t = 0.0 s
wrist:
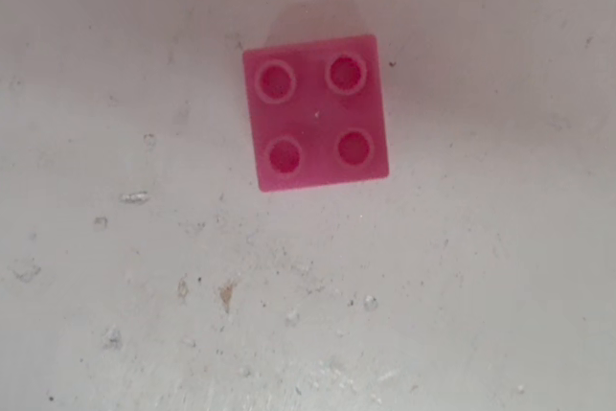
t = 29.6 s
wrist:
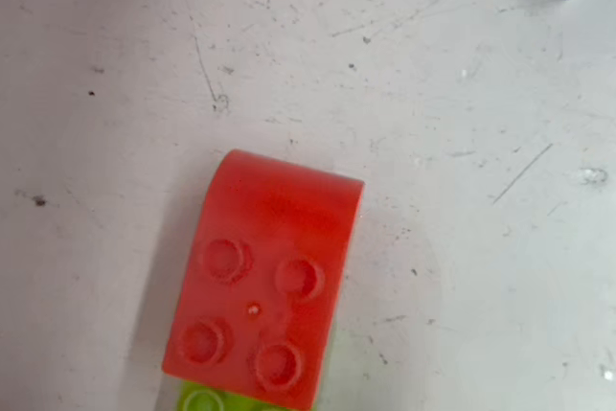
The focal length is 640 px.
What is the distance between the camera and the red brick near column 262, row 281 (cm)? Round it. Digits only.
13
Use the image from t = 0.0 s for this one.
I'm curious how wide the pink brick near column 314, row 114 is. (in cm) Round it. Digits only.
3
